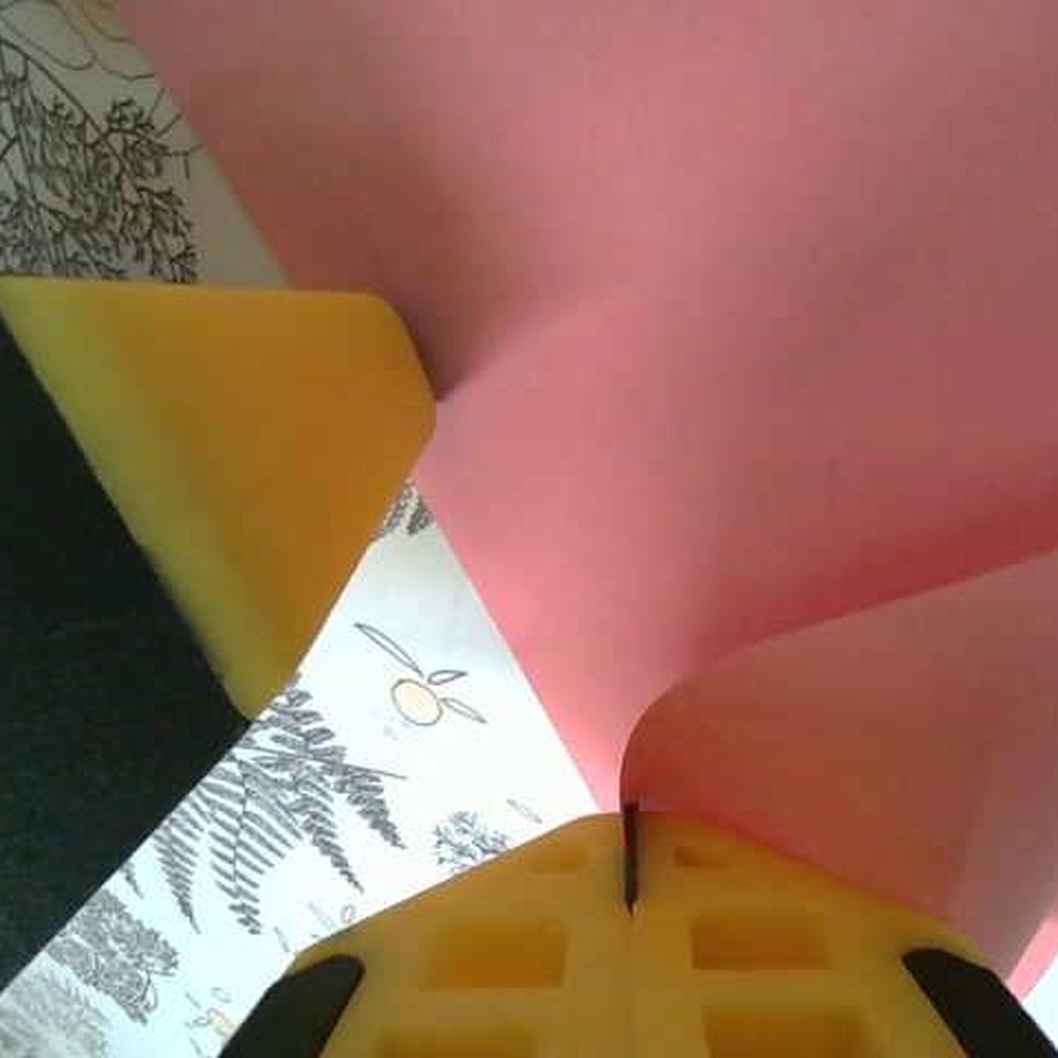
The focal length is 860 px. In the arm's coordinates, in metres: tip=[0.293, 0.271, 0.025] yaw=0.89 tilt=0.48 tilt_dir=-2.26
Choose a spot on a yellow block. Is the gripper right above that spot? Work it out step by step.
Yellow block: pixel (252, 424)
Going straight down, the gripper lands at: (681, 778)
Gap right in the picture: about -0.024 m
Gap up in the picture: about 0.050 m
Picture right, in the arm's axes = (cos(yaw), sin(yaw)) = (cos(0.89), sin(0.89)) = (0.629, 0.777)
Picture up, in the arm's axes = (-sin(yaw), cos(yaw)) = (-0.777, 0.629)
Move = gap right * picture right + gap up * picture up = -0.024 * (0.629, 0.777) + 0.050 * (-0.777, 0.629) = (-0.054, 0.013) m
Goal = tip + move = (0.293, 0.271) + (-0.054, 0.013) = (0.239, 0.284) m
Distance to move = sqrt((-0.054)^2 + 0.013^2) = 0.056 m
Lined up (within 0.02 m)? 0.056 >= 0.02, so no
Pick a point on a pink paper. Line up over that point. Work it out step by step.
Pink paper: pixel (829, 318)
Going straight down, the gripper lands at: (681, 778)
Gap right in the picture: about 0.014 m
Gap up in the picture: about 0.056 m
Picture right, in the arm's axes = (cos(yaw), sin(yaw)) = (cos(0.89), sin(0.89)) = (0.629, 0.777)
Picture up, in the arm's axes = (-sin(yaw), cos(yaw)) = (-0.777, 0.629)
Move = gap right * picture right + gap up * picture up = 0.014 * (0.629, 0.777) + 0.056 * (-0.777, 0.629) = (-0.035, 0.046) m
Goal = tip + move = (0.293, 0.271) + (-0.035, 0.046) = (0.258, 0.317) m
Distance to move = sqrt((-0.035)^2 + 0.046^2) = 0.058 m
Lined up to begin with (within 0.02 m)? 0.058 >= 0.02, so no
